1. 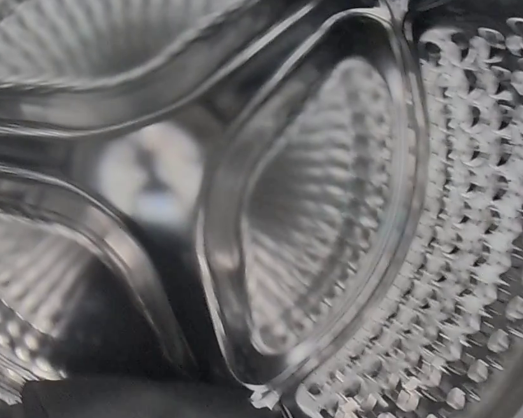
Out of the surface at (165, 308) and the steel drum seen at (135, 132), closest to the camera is the steel drum seen at (135, 132).
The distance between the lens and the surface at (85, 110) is 215 millimetres.
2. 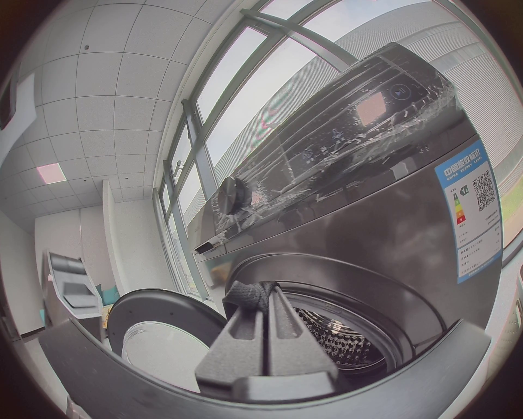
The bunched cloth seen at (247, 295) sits 70 millimetres from the camera.
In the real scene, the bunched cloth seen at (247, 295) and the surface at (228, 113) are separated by 1551 millimetres, point to point.
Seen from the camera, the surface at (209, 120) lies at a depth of 1360 millimetres.
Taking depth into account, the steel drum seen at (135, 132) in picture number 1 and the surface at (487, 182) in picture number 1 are 255 millimetres apart.
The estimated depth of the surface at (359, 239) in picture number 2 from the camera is 119 millimetres.
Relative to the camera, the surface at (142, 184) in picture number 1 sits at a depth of 236 millimetres.
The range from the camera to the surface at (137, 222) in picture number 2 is 2710 millimetres.
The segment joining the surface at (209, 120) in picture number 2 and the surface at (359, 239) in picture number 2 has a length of 1744 millimetres.
